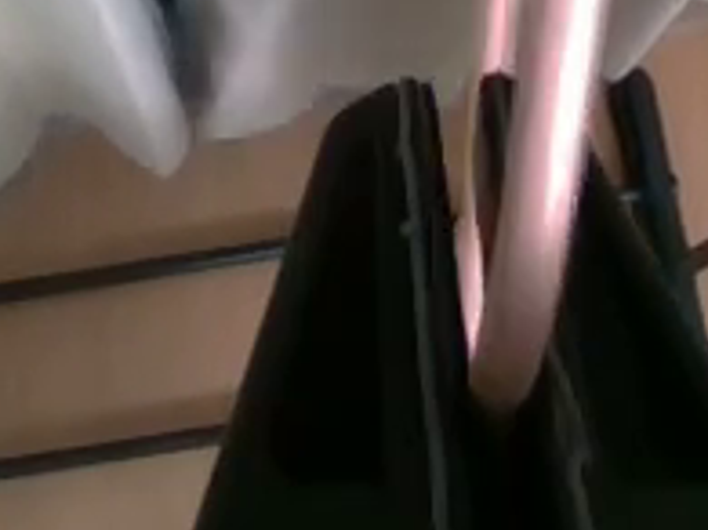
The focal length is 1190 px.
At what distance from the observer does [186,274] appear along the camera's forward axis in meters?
1.142

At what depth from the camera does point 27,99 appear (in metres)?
1.038

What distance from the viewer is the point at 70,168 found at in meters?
1.154

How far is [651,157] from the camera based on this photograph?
114.5cm

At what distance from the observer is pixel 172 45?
886mm

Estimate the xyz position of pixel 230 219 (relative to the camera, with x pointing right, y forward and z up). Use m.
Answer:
(-0.119, 1.150, 0.046)

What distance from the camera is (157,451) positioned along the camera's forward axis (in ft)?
3.641

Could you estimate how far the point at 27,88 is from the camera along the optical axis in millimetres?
1021

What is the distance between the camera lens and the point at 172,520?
1.106m

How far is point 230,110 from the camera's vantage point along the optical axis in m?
1.014
